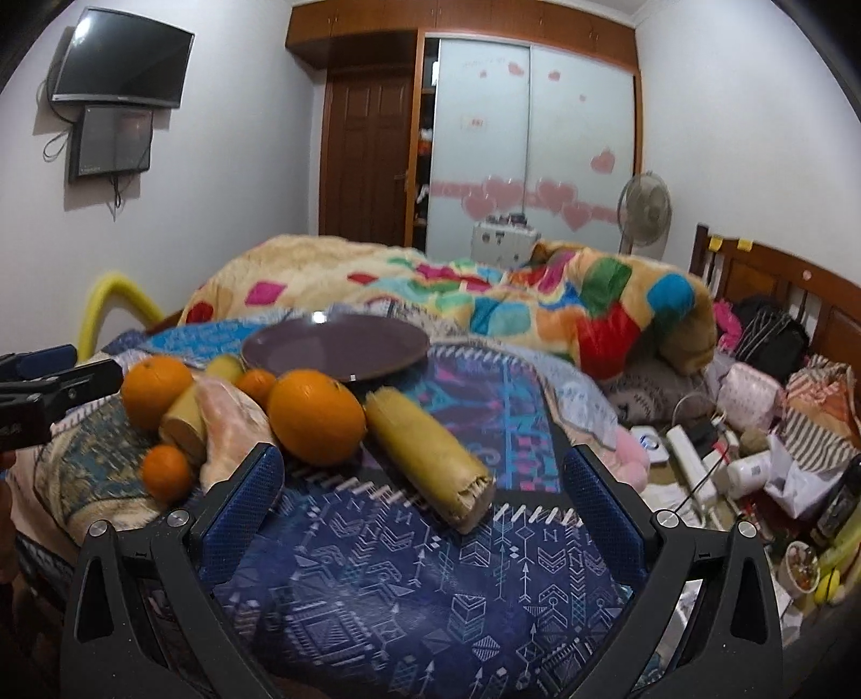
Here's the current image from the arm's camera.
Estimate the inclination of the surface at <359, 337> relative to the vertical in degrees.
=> about 84 deg
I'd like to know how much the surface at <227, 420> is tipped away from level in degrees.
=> about 18 deg
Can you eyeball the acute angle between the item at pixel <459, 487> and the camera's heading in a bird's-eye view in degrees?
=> about 37 deg
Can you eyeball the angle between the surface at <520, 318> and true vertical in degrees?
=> about 71 deg
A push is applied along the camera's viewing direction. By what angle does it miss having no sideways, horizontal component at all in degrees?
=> about 68 deg
